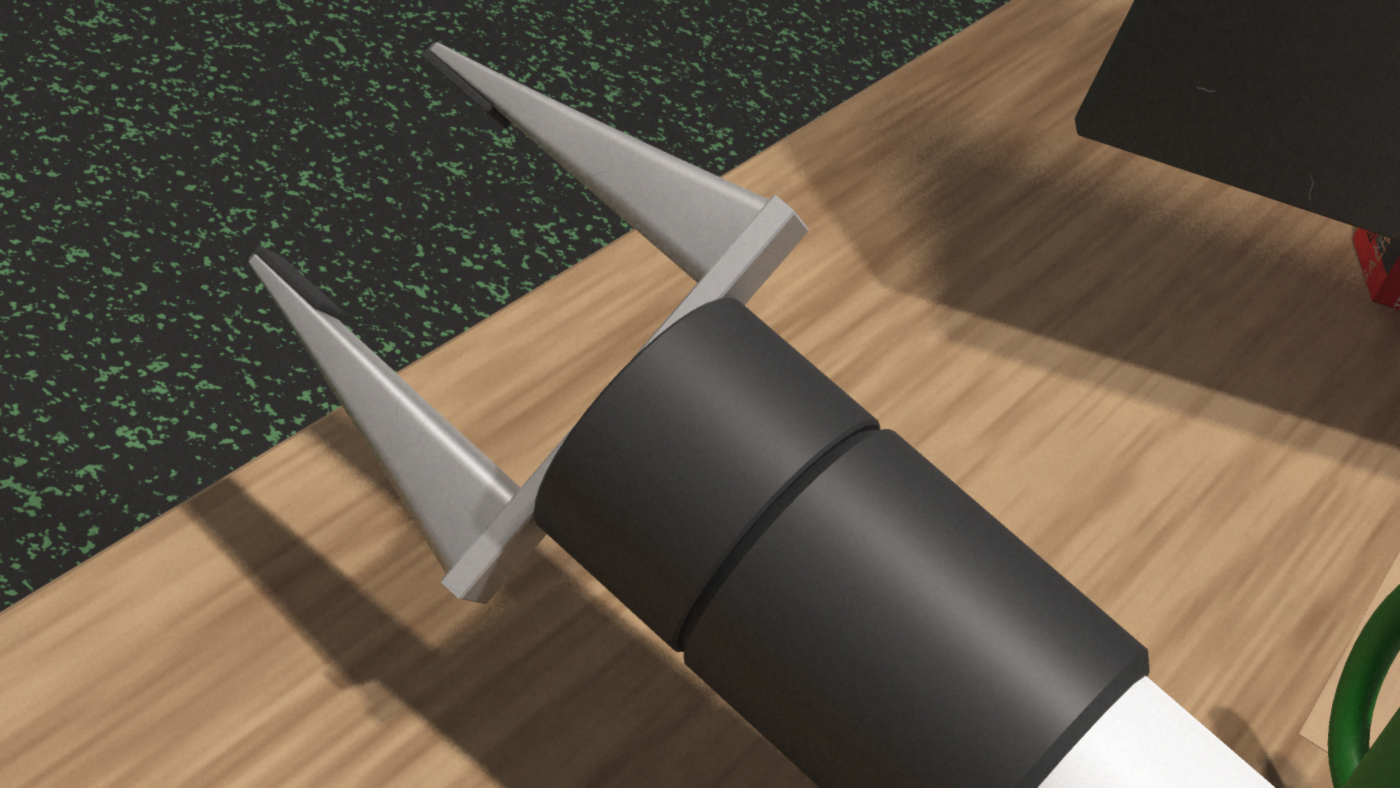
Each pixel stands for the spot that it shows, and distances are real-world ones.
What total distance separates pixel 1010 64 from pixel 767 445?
44.0cm

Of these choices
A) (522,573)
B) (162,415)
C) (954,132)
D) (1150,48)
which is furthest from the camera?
(162,415)

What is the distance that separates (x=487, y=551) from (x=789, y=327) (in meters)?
0.220

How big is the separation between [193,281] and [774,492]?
1.640 m

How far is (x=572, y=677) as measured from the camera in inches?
22.82

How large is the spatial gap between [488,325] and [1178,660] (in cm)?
20.1

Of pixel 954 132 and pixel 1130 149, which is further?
pixel 954 132

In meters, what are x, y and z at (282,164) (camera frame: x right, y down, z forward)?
(-0.367, -0.202, 2.240)

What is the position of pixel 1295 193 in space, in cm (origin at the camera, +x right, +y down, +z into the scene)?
(16.1, -5.4, 68.7)

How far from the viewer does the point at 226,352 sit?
6.598ft

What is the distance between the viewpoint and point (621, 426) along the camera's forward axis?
0.495 metres

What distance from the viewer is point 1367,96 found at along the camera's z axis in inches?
26.32

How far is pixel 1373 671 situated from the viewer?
0.603 meters

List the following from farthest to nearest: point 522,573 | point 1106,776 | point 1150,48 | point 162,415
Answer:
point 162,415, point 1150,48, point 522,573, point 1106,776

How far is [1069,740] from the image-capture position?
47.1cm

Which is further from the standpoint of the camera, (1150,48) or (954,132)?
(954,132)

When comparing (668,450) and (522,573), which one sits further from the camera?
(522,573)

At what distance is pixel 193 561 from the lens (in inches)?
22.32

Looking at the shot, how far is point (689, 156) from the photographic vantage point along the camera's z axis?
2.488 m

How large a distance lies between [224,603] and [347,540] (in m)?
0.039

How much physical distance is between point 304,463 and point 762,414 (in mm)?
154

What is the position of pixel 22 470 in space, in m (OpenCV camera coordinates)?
(-0.487, 0.055, 1.829)

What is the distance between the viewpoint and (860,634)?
479 millimetres
